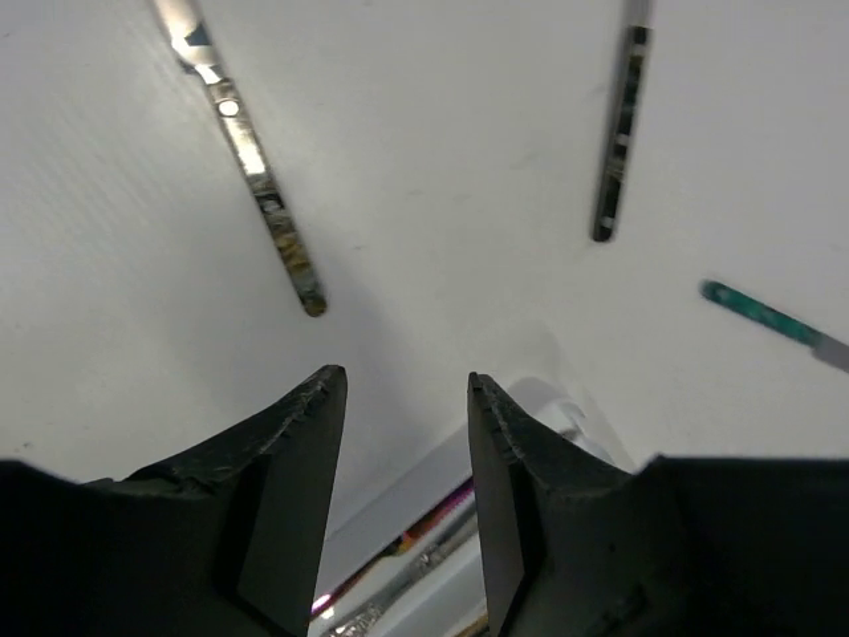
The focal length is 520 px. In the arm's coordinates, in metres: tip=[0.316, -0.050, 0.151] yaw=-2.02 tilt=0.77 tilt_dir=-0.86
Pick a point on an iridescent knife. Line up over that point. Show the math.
Iridescent knife: pixel (183, 25)
Spot straight below the gripper: (321, 310)
Offset right in the image: about -0.057 m
Offset up in the image: about 0.129 m
Image right, in the arm's axes = (cos(yaw), sin(yaw)) = (cos(-2.02), sin(-2.02)) = (-0.434, -0.901)
Image up, in the arm's axes = (-sin(yaw), cos(yaw)) = (0.901, -0.434)
Move = offset right * image right + offset up * image up = -0.057 * (-0.434, -0.901) + 0.129 * (0.901, -0.434) = (0.141, -0.005) m
New position = tip + move = (0.316, -0.050) + (0.141, -0.005) = (0.457, -0.055) m
Distance to move = sqrt(0.141^2 + (-0.005)^2) = 0.141 m
Lined up to begin with (within 0.02 m)? 0.141 >= 0.02, so no
